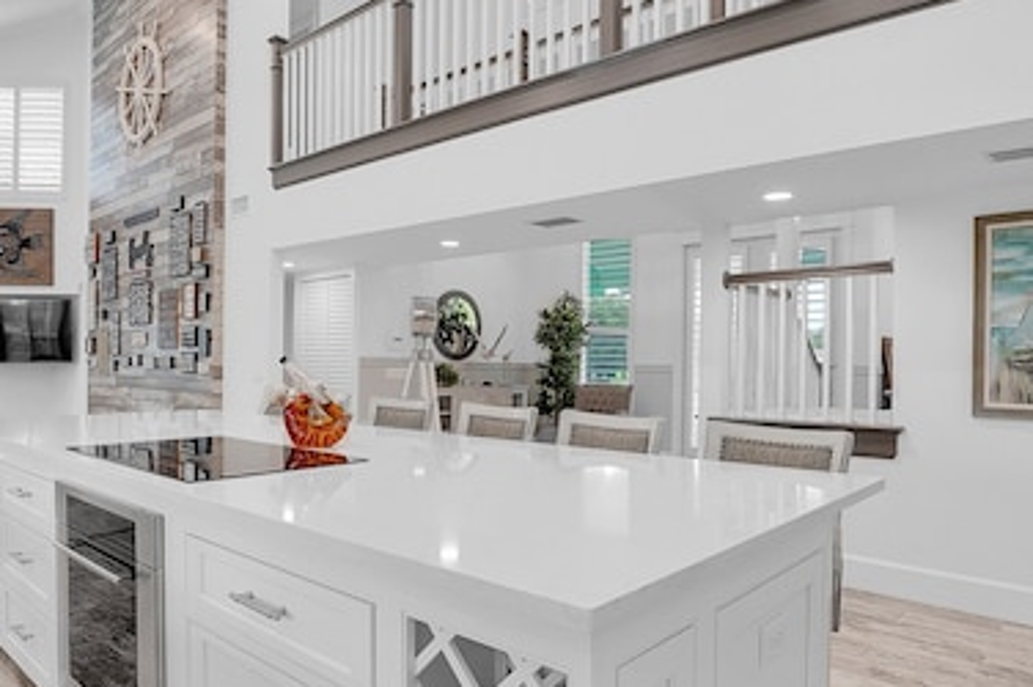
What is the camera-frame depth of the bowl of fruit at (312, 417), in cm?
241.2
